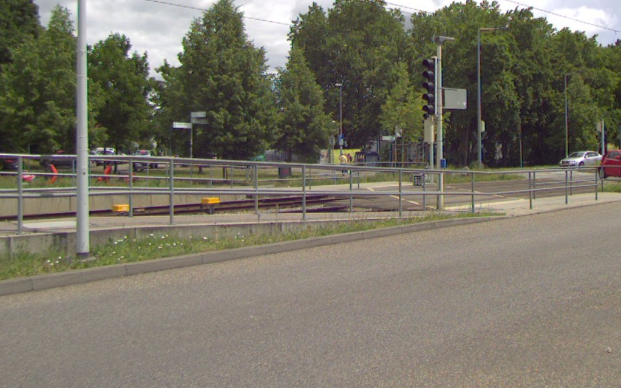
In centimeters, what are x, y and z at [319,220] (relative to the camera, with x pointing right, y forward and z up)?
(16, 995, -42)

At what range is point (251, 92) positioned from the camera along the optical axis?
2975 cm

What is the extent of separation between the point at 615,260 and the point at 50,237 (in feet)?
23.1

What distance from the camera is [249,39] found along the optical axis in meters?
30.9

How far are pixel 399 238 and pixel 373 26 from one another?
224 feet

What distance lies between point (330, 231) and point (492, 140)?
56.0 metres

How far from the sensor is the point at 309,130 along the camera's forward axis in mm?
40066

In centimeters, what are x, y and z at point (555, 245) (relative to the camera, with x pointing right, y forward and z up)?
(363, 884, -71)

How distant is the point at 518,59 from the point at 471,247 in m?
53.3

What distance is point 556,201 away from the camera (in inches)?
593

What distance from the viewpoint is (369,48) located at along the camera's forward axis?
71.6 meters

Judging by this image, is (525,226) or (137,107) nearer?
(525,226)

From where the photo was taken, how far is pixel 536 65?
6018cm

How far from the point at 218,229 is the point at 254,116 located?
21.7 meters

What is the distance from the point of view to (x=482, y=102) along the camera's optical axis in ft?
172

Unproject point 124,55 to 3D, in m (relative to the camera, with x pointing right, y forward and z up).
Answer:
(-12.21, 38.80, 8.73)

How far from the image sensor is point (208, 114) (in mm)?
29815

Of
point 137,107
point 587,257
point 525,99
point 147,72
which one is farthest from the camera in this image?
point 525,99

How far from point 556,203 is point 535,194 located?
2456 mm

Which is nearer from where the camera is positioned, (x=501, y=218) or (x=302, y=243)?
(x=302, y=243)

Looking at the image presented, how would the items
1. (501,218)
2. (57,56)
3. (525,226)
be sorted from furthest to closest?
(57,56)
(501,218)
(525,226)

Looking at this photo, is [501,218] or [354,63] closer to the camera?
[501,218]

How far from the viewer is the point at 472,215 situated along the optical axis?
1189cm
